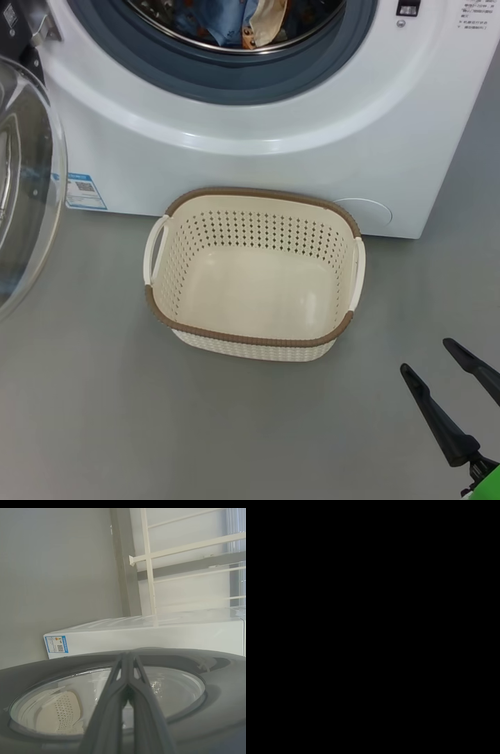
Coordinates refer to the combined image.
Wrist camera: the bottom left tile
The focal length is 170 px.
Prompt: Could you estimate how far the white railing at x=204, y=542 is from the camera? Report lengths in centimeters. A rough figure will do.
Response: 93 centimeters

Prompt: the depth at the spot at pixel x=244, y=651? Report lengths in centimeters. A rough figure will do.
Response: 37 centimeters

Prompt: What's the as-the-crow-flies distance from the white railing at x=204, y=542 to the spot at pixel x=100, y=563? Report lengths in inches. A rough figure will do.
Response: 24 inches

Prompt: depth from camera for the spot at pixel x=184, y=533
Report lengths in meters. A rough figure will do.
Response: 0.98 meters

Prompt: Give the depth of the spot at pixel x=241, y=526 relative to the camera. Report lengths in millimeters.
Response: 867 millimeters

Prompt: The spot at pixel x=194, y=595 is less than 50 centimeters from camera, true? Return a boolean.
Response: false

